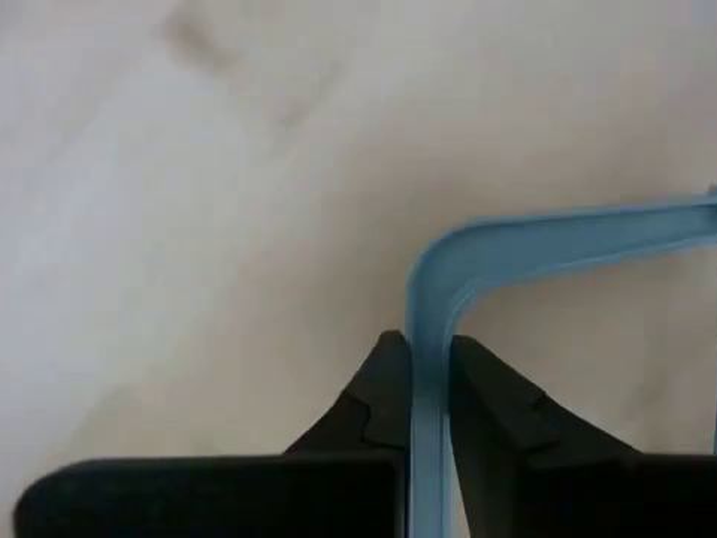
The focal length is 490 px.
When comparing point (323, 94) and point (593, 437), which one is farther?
point (323, 94)

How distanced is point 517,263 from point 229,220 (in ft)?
0.22

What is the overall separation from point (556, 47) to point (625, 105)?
0.069ft

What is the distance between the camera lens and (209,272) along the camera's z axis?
120mm

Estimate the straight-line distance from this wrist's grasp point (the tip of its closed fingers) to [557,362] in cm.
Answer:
3.5

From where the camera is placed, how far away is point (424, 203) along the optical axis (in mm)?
114

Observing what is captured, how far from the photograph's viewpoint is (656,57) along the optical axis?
107mm

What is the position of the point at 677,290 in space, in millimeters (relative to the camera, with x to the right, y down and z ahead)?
(78, 5, 113)

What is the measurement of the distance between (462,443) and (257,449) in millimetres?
63

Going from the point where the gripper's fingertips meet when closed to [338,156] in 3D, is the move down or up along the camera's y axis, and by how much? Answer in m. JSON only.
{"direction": "up", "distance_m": 0.047}

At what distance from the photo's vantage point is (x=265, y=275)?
0.391 feet

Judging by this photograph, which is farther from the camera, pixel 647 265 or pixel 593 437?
pixel 647 265

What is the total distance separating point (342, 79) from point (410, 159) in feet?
0.08

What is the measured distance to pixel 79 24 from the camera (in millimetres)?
114

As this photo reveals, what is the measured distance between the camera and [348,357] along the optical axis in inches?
4.75

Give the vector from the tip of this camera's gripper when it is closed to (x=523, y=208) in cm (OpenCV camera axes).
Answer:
(2.3, -3.5, 0.4)

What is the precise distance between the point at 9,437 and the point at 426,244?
119 mm

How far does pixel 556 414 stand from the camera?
6.7 centimetres

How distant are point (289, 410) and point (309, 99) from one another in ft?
0.25

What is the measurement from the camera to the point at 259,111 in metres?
0.11

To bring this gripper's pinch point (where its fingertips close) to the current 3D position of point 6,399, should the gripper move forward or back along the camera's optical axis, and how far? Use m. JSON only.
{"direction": "forward", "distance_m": 0.019}

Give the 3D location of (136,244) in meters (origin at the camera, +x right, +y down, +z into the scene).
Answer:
(-0.054, -0.006, 0.120)

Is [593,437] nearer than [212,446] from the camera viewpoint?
Yes

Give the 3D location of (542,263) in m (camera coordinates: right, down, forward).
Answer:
(0.037, -0.001, 0.096)

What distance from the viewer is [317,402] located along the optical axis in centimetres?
12.3
